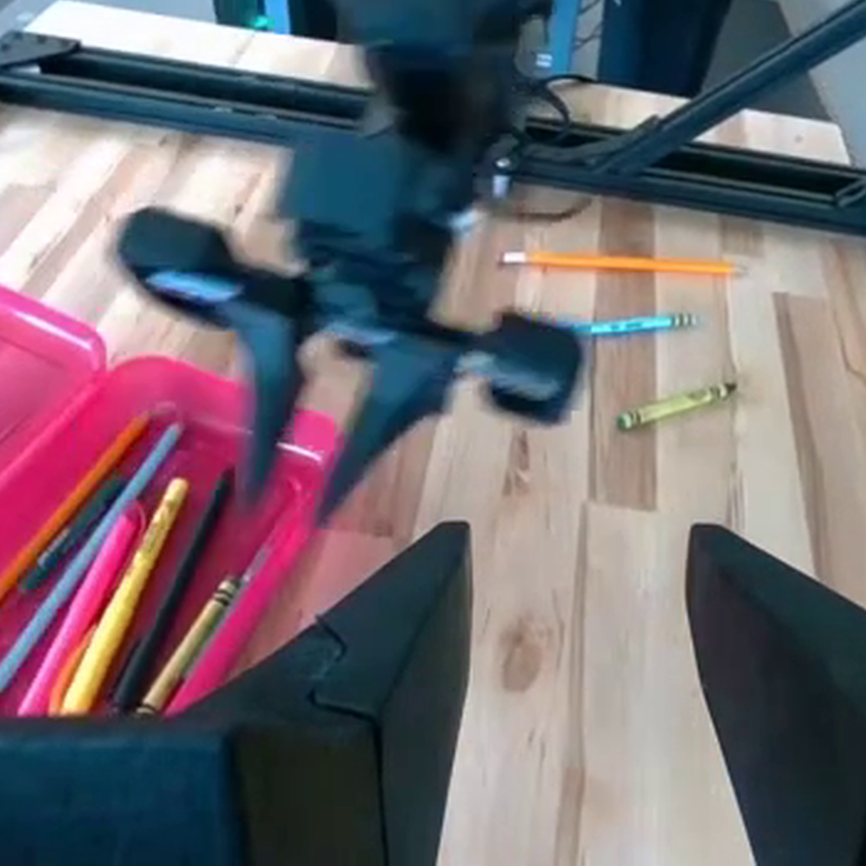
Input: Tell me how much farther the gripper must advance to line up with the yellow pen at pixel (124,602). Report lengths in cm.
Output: 22.3 centimetres.
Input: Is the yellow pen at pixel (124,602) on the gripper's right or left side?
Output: Left.
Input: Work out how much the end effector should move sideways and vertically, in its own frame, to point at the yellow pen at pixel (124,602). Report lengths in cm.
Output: 19.3 centimetres left, then 14.8 centimetres down.
